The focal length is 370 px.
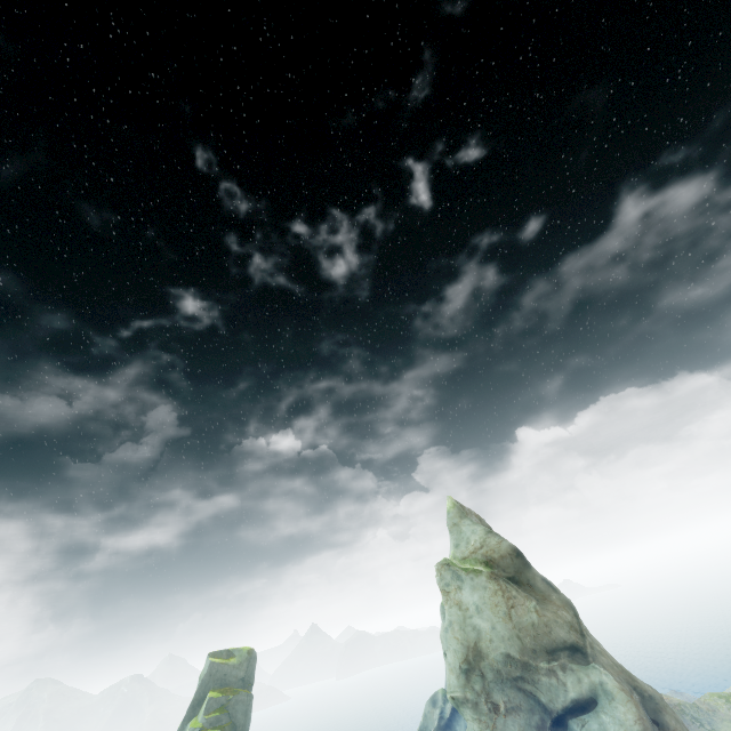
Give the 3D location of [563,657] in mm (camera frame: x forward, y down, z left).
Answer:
(30250, 24153, -16401)

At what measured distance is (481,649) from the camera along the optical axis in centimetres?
3177

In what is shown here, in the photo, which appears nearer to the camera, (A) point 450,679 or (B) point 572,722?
(B) point 572,722

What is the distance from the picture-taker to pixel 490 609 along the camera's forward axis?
1307 inches

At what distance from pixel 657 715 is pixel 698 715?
104 ft

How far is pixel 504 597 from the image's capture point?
33.5m

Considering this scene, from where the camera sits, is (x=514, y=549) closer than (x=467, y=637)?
No

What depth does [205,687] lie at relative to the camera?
158ft

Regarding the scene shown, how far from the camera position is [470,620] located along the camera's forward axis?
110 ft

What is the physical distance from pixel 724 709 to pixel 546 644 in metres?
37.4

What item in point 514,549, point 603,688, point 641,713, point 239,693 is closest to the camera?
point 641,713

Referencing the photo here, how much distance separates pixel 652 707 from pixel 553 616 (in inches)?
312

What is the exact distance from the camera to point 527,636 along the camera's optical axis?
3122 centimetres

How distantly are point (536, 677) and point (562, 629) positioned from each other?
4465 mm

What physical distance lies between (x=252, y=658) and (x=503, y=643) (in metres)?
37.9

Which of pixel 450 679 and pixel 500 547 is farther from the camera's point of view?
pixel 500 547

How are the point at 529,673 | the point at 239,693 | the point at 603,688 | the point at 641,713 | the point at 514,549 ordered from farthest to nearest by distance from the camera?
the point at 239,693 > the point at 514,549 > the point at 529,673 > the point at 603,688 > the point at 641,713

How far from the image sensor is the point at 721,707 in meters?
45.3

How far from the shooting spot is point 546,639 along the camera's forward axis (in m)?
31.0

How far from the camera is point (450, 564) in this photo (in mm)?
37062

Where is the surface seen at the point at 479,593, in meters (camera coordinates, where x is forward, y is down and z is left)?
(34.44, 21.47, -10.71)

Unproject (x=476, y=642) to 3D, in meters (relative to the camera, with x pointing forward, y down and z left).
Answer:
(32.16, 24.37, -9.80)

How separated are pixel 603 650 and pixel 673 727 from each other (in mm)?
5456
